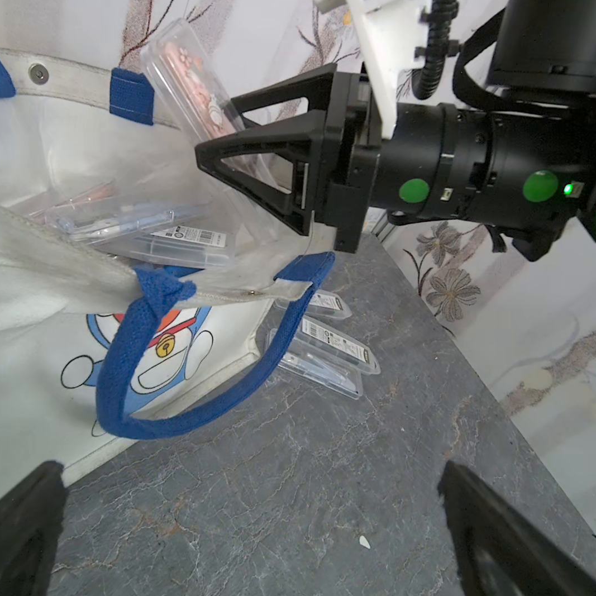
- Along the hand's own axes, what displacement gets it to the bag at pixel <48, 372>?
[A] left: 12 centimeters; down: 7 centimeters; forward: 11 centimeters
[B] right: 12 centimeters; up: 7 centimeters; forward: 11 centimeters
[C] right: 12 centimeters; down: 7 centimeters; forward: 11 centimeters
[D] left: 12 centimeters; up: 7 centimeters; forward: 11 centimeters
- [A] left: 12 centimeters; down: 7 centimeters; forward: 11 centimeters
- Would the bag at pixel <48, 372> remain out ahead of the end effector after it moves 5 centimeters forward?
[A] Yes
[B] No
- [A] Yes
